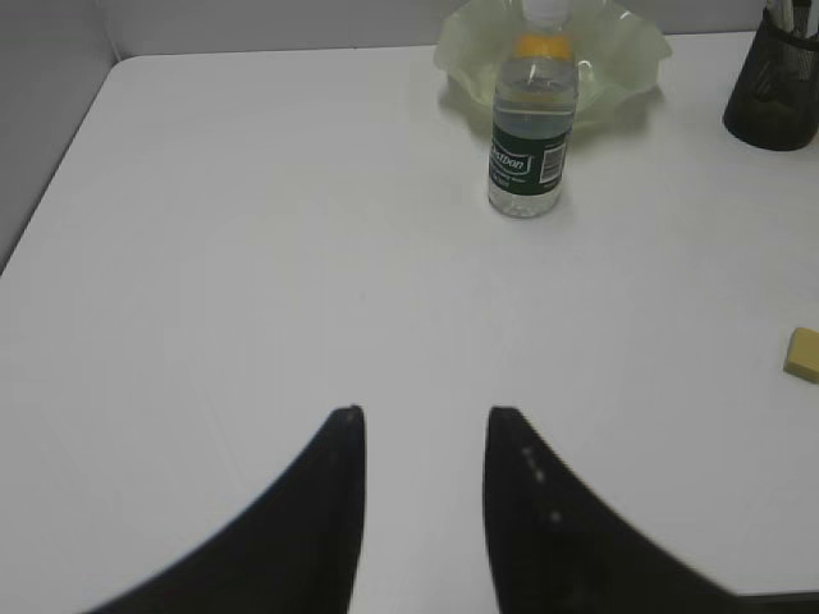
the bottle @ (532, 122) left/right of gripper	right
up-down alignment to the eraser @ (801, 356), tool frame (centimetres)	down 11.3
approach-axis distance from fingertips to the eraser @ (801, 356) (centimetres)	25.7
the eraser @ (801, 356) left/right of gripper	right
